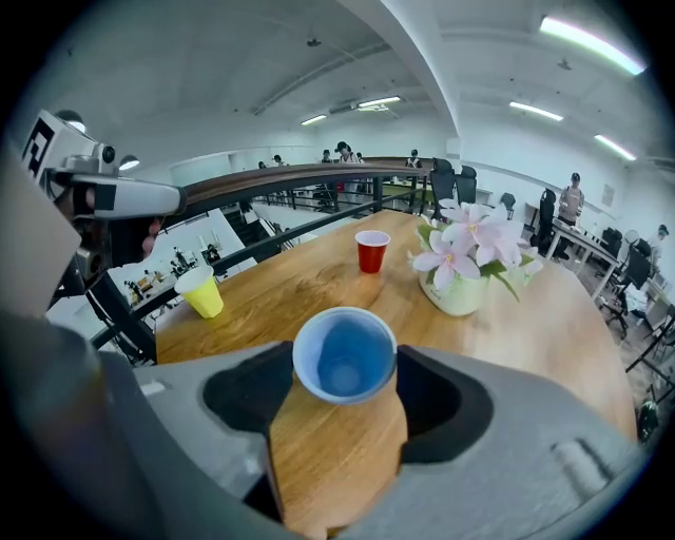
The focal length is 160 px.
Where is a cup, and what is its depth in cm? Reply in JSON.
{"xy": [371, 255], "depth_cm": 33.2}
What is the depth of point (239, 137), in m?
3.879
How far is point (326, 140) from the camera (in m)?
5.610
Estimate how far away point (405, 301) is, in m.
0.288
